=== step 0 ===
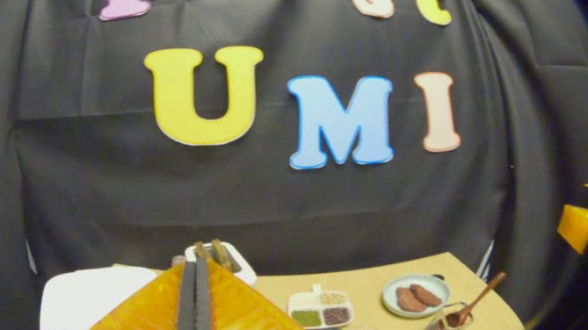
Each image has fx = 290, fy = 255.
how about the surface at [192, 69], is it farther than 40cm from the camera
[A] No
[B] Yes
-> B
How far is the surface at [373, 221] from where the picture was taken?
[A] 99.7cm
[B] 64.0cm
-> A
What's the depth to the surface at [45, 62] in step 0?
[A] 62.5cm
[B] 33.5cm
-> A
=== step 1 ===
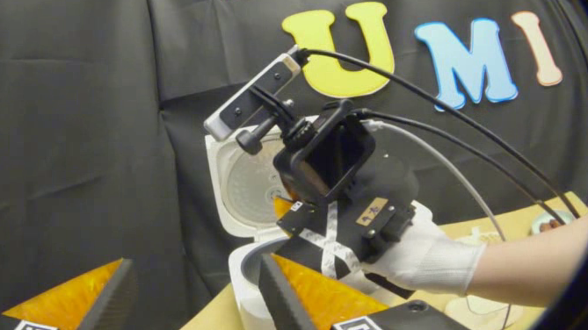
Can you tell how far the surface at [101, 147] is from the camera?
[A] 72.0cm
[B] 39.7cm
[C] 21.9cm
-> A
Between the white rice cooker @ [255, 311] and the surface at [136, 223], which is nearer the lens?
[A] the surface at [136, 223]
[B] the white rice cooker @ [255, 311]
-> B
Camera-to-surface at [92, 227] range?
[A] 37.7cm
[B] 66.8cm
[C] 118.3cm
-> B
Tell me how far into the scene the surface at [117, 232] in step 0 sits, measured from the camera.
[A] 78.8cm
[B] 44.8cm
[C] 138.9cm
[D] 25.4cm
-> A
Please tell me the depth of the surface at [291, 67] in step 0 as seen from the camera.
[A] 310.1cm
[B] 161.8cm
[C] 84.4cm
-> C
